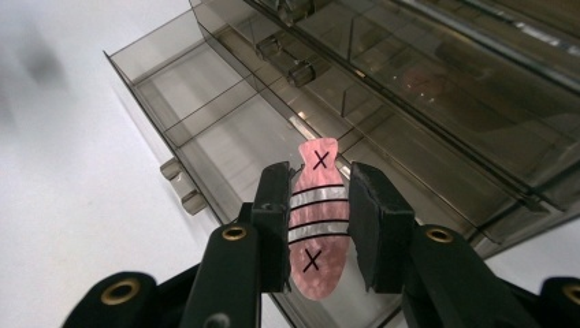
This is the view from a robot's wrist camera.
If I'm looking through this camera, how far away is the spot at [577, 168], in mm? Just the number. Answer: 67
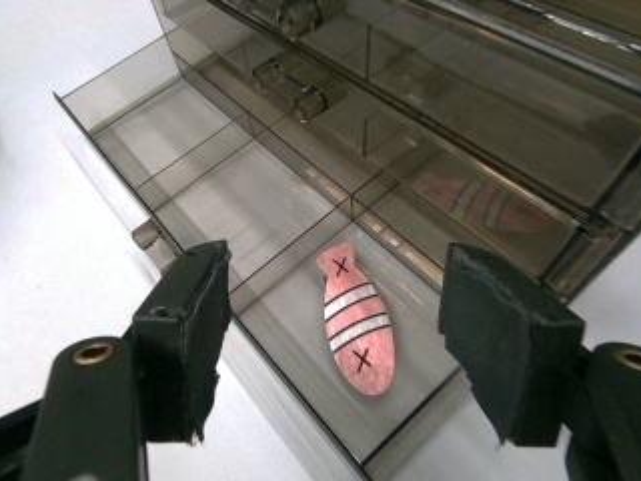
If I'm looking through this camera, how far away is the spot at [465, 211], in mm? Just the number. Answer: 139
